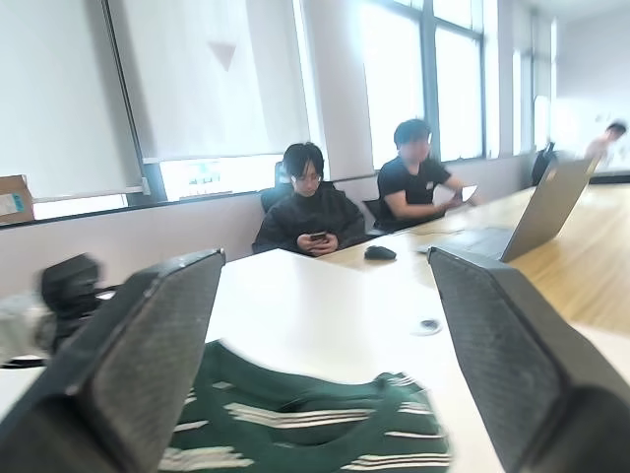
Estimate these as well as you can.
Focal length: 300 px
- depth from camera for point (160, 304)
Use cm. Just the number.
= 6.6
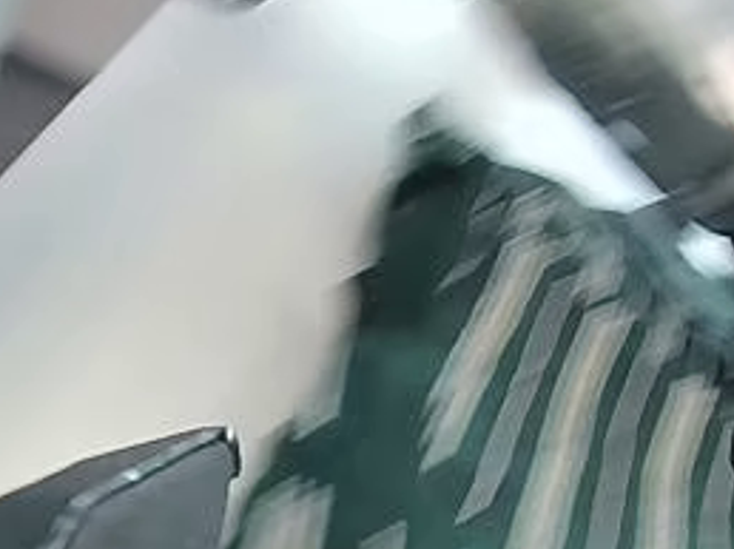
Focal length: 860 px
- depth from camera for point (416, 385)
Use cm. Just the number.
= 24.4
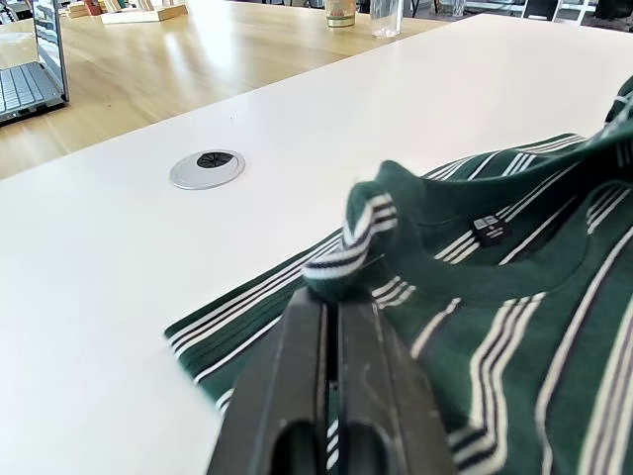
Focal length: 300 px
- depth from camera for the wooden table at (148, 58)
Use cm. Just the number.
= 54.6
